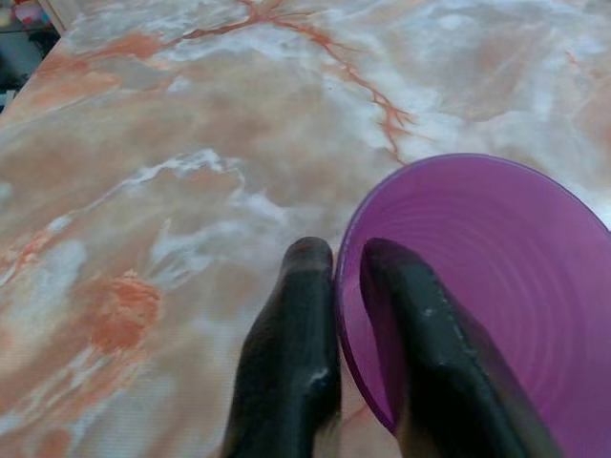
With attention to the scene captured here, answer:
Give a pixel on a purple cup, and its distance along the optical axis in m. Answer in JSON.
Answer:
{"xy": [483, 287], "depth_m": 0.144}

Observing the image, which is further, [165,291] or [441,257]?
[165,291]

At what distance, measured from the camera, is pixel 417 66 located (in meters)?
0.277

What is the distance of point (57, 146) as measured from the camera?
0.883ft

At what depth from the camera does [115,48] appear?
0.350m

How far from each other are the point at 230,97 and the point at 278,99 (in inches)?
1.44

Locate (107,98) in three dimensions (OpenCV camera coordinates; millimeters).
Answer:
(-153, -99, 299)

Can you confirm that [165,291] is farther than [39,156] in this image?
No

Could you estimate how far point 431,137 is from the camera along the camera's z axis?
0.759ft

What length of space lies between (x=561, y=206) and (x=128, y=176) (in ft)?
0.747

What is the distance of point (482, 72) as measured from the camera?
10.43 inches

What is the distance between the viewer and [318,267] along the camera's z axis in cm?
8.0

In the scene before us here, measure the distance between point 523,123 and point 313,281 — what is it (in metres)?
0.216

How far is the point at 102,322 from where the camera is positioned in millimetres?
181

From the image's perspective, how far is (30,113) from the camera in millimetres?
300

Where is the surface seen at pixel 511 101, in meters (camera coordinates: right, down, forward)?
(0.133, -0.079, 0.243)

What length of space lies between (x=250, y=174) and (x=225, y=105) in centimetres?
7.5

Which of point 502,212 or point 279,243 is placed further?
point 279,243
